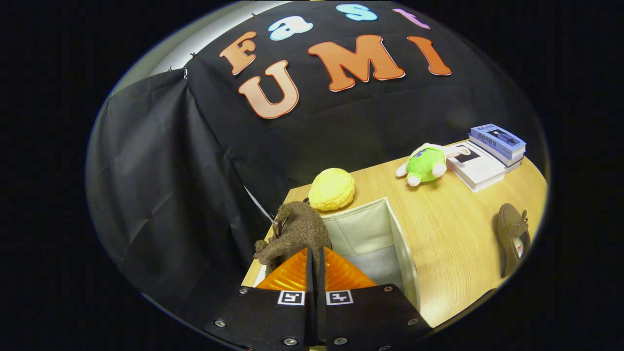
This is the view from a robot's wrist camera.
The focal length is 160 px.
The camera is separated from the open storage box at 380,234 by 283 millimetres.
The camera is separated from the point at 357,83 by 549 millimetres.
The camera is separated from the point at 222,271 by 653 millimetres.
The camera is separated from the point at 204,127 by 734 millimetres.
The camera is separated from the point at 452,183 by 366 millimetres.
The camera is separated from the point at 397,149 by 691 millimetres.
